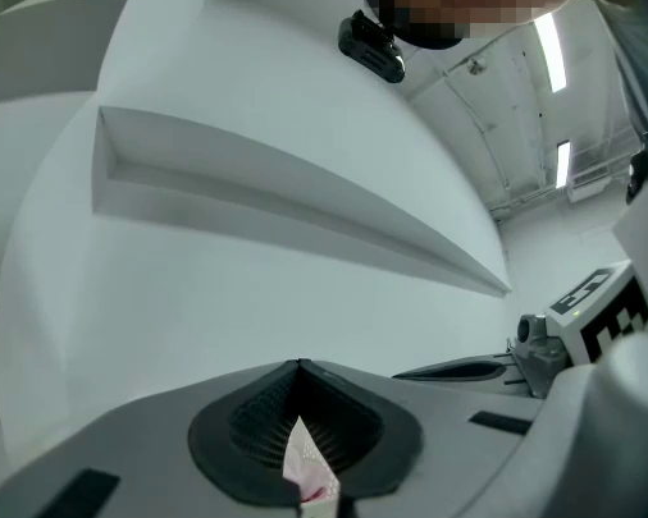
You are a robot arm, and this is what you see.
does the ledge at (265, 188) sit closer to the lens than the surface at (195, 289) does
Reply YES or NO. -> NO
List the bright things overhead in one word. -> Lights
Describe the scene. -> A grey and black gripper is in front of a plain white wall with a long recessed ledge. Bright lights hang from a pale ceiling, and a white device with a black and white checkered pattern is on the right. Part of a person with a blurred face shows at the top.
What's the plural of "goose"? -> It's "geese".
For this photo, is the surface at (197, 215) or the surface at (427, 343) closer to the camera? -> the surface at (197, 215)
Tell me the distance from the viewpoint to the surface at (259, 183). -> 51.2 centimetres
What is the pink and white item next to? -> It is next to the black part of the gripper at the bottom of the view.
